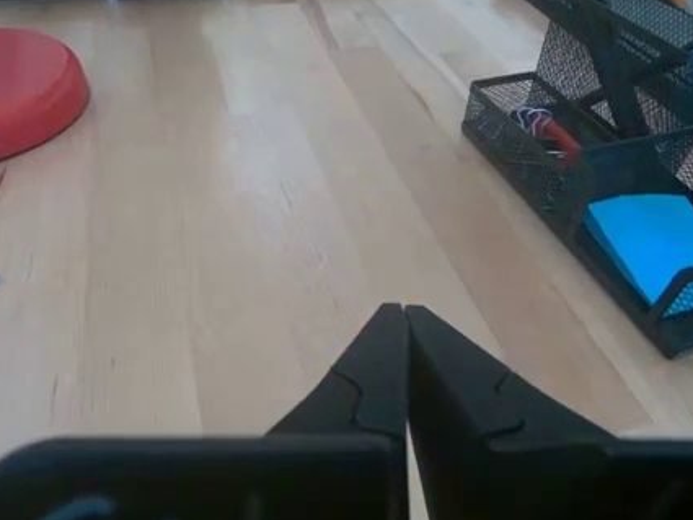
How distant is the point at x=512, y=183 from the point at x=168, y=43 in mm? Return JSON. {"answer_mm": 321}
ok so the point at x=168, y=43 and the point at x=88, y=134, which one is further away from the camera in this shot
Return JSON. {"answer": "point at x=168, y=43"}
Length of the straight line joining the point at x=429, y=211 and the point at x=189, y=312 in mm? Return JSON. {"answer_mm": 151}
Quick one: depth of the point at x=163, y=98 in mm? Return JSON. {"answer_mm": 397}
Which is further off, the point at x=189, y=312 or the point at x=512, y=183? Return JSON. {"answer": "point at x=512, y=183"}
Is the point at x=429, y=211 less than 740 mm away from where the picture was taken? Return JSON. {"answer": true}
